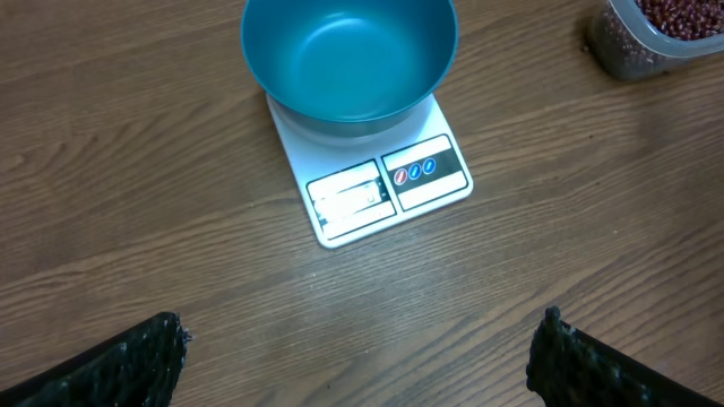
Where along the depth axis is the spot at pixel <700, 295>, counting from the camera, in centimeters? About 33.2 cm.
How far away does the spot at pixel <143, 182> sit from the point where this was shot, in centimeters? Roughly 34.9 cm from the viewpoint.
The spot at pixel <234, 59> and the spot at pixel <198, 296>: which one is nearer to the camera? The spot at pixel <198, 296> is the nearer one.
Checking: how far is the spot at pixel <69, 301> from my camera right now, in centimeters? The camera is 31.8 cm from the spot at pixel <69, 301>.
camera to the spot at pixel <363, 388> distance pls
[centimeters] About 30.5 cm from the camera.
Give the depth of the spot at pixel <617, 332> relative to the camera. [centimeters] Somewhere near 32.1 cm.
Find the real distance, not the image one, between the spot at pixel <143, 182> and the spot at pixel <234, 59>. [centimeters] Roughly 15.8 cm in a straight line.
